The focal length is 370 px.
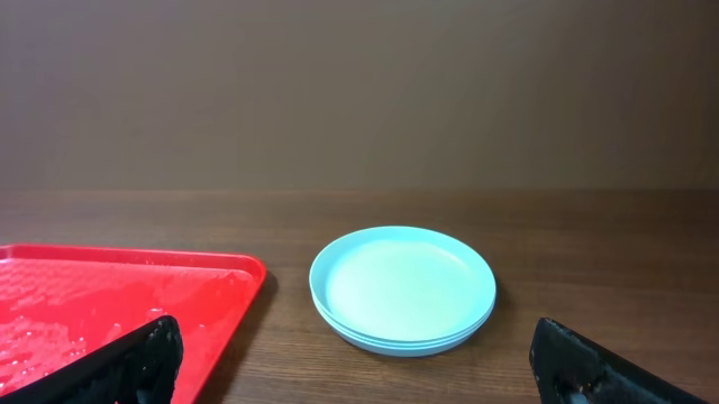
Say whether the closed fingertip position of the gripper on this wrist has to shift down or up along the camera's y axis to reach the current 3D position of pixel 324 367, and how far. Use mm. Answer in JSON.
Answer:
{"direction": "down", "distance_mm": 104}

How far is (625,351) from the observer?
0.298 m

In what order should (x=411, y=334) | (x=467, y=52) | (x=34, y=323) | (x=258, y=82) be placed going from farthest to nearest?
1. (x=258, y=82)
2. (x=467, y=52)
3. (x=34, y=323)
4. (x=411, y=334)

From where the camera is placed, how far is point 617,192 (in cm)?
56.4

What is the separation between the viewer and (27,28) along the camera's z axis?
1.908ft

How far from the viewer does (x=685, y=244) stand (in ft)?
1.416

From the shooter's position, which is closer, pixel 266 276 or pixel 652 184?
pixel 266 276

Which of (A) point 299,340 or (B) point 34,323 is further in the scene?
(B) point 34,323

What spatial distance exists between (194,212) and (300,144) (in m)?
0.201

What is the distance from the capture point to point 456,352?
307 mm

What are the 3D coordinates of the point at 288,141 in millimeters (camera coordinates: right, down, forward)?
(-113, -98, 609)

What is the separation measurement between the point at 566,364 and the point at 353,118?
529 millimetres

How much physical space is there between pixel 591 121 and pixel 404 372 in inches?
18.47

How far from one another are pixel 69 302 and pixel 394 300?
350 mm

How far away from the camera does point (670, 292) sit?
358mm

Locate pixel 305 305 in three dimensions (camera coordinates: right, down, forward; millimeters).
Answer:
(-52, 107, 371)

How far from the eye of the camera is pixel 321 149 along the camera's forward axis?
608 millimetres

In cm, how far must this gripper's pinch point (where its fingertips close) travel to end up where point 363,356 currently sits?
23.7

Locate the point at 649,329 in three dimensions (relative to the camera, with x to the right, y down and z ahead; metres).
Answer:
(0.260, 0.114, 0.319)

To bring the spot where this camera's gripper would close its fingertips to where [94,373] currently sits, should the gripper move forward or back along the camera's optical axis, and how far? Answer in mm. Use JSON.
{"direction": "back", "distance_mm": 30}

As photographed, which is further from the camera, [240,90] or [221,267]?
[240,90]

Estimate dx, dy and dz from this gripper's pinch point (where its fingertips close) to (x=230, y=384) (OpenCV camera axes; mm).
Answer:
(-101, 114, 197)

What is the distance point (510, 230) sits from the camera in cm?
47.8

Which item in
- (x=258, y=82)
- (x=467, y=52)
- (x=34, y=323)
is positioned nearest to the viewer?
(x=34, y=323)

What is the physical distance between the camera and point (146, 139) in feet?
2.104

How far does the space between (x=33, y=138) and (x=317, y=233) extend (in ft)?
1.953

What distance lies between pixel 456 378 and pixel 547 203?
35.6 centimetres
